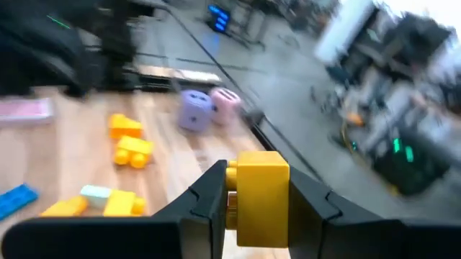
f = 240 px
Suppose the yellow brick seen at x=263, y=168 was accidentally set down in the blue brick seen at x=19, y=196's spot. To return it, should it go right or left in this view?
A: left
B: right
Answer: B
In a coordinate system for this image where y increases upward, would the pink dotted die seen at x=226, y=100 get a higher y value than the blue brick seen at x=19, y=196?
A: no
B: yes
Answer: B
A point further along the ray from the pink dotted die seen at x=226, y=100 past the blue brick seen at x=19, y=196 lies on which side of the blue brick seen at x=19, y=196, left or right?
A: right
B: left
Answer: B
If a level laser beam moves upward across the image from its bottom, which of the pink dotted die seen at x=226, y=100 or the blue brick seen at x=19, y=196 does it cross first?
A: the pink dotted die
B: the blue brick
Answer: B
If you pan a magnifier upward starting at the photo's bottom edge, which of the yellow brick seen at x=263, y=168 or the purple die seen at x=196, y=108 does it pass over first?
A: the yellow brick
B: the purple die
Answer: A
